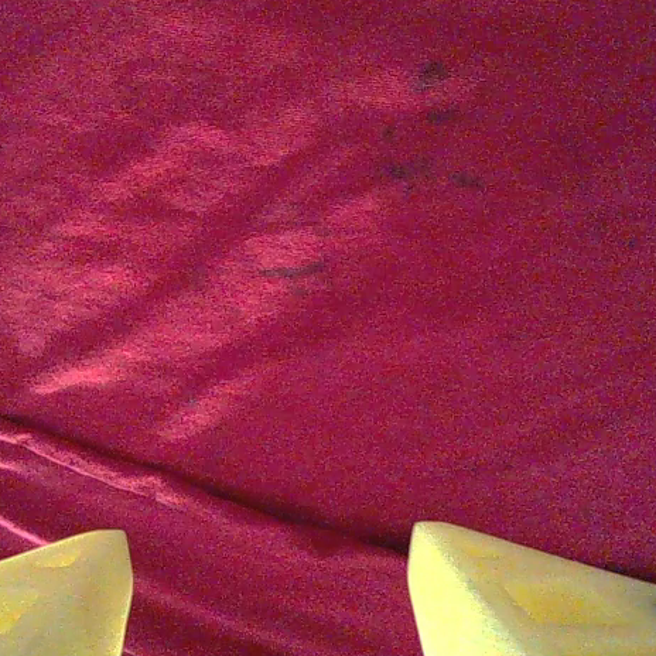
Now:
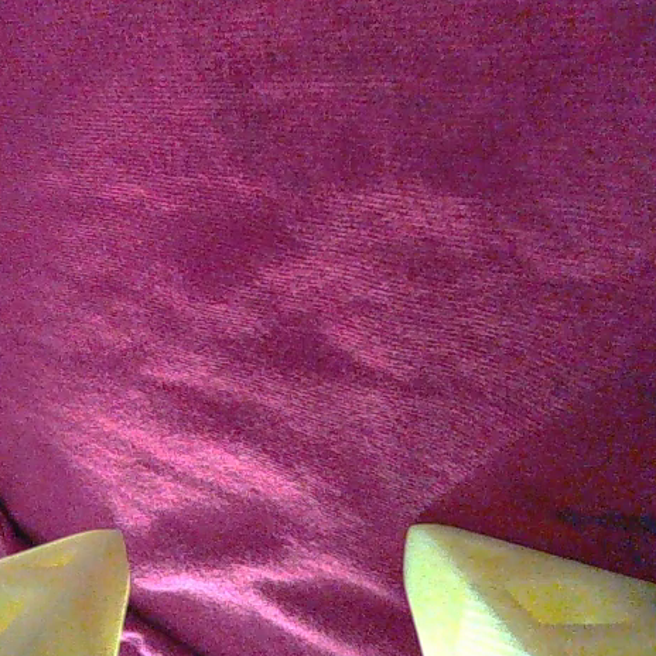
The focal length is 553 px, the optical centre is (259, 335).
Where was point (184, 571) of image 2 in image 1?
[72, 373]
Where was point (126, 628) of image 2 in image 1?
[20, 433]
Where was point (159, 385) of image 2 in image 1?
[68, 238]
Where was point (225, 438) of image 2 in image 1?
[109, 267]
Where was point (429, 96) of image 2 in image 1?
[218, 87]
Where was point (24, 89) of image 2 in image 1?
out of view
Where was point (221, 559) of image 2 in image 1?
[100, 354]
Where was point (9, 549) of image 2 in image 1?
out of view
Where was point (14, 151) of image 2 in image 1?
out of view
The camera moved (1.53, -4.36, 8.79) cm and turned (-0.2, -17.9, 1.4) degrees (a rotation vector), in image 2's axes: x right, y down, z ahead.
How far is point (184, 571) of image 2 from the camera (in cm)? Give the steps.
Match in image 1: (72, 373)
Lens distortion: small
Corrected for the turn = (72, 373) rotated by (0.2, 17.9, -1.4) degrees = (252, 371)
Parallax in y = 371 - 571 = -200 px
Pixels from centre = 371 - 335 = 36 px
Depth = (focal length * move down - pixels from centre * move ahead) / parallax = (553 * (-4.36) - 36 * 8.79) / (-200) = (-2411.08 - 316.44) / (-200) = -2727.52 / (-200) = 13.6 cm
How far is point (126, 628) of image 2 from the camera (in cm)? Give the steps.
Match in image 1: (20, 433)
Lens distortion: small
Corrected for the turn = (20, 433) rotated by (0.2, 17.9, -1.4) degrees = (208, 427)
Parallax in y = 427 - 628 = -201 px
Pixels from centre = 427 - 335 = 92 px
Depth = (focal length * move down - pixels from centre * move ahead) / parallax = (553 * (-4.36) - 92 * 8.79) / (-201) = (-2411.08 - 808.68) / (-201) = -3219.76 / (-201) = 16.0 cm
